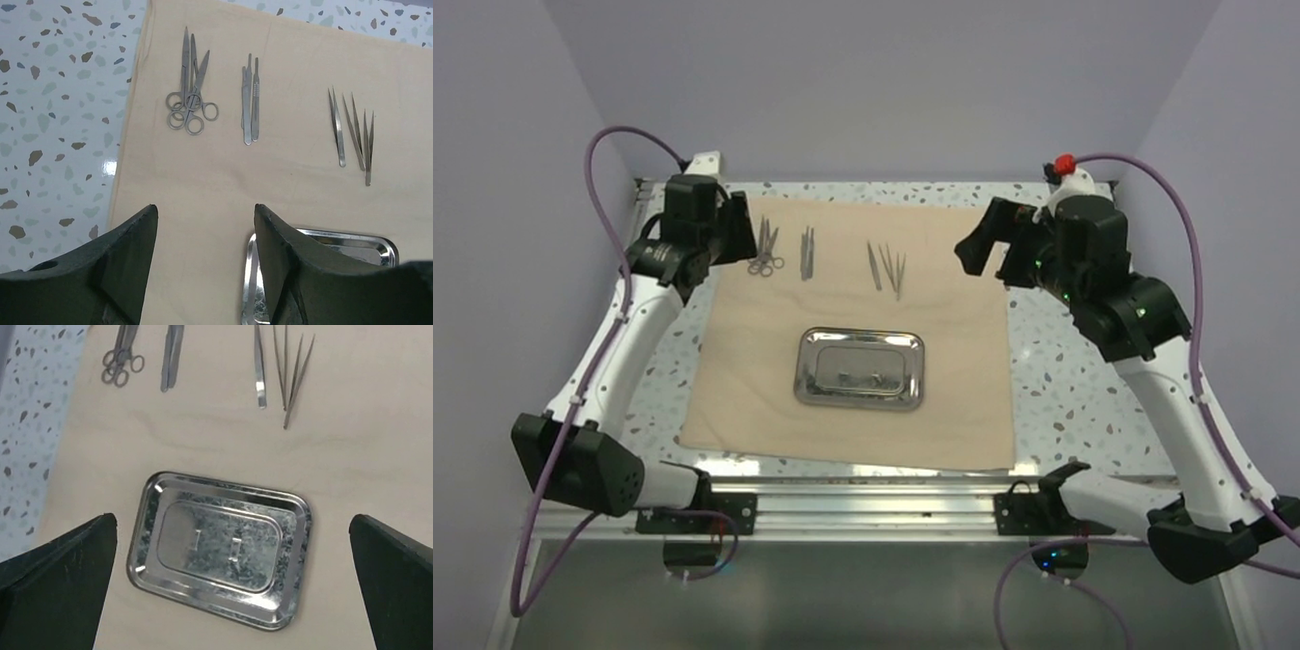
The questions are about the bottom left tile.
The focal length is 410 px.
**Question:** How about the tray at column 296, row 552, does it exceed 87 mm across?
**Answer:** yes

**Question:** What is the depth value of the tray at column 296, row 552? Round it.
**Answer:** about 48 cm

